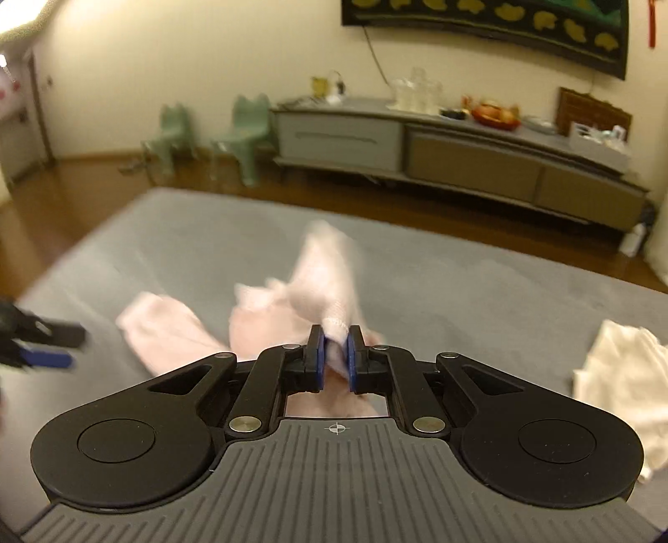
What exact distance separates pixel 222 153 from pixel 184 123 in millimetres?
682

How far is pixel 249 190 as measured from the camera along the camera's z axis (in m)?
1.597

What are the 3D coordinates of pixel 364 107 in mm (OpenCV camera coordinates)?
(97, -709, 1222)

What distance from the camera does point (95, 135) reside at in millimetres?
2218

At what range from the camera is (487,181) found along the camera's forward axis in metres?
1.073

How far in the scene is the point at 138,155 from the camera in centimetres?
217.1

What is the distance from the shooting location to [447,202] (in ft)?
4.559

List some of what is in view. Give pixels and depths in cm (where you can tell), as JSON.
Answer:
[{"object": "long low cabinet", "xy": [459, 155], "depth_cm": 106.2}, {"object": "white garment", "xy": [618, 376]}, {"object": "pink trousers", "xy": [325, 284]}]

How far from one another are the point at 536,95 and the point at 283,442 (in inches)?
61.86

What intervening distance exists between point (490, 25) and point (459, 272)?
4.028ft

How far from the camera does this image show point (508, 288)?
34.8 centimetres

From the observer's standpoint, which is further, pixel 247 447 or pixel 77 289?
pixel 77 289

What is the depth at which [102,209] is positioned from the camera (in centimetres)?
166.2

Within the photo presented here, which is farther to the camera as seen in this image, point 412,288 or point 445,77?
point 445,77

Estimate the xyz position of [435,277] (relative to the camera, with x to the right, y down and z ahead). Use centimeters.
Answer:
(11.4, 0.9, 37.0)

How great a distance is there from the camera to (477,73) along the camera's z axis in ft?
3.627

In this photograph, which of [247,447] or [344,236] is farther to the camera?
[344,236]

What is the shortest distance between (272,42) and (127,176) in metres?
1.665
